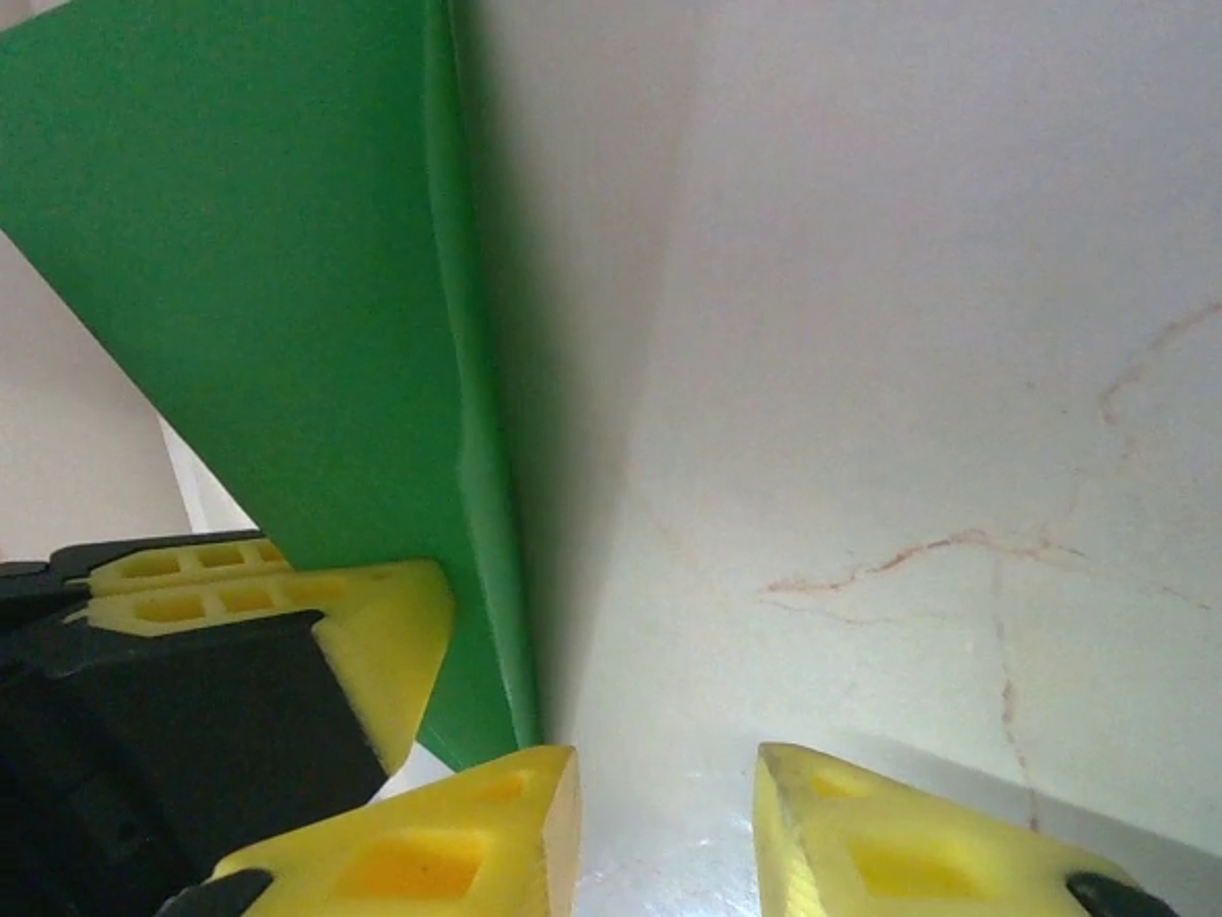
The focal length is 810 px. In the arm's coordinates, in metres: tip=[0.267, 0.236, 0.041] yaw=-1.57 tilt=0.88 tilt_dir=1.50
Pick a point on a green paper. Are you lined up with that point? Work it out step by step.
Green paper: pixel (236, 186)
Where the gripper would land if lowered straight down: (837, 685)
Error right in the picture ≈ -0.095 m
Error up in the picture ≈ 0.062 m
Picture right, in the arm's axes = (cos(yaw), sin(yaw)) = (cos(-1.57), sin(-1.57)) = (0.001, -1.000)
Picture up, in the arm's axes = (-sin(yaw), cos(yaw)) = (1.000, 0.001)
Move = error right * picture right + error up * picture up = -0.095 * (0.001, -1.000) + 0.062 * (1.000, 0.001) = (0.062, 0.095) m
Target = tip + move = (0.267, 0.236) + (0.062, 0.095) = (0.329, 0.331) m
Distance to move = sqrt(0.062^2 + 0.095^2) = 0.113 m
Lined up (within 0.02 m)? 0.113 >= 0.02, so no
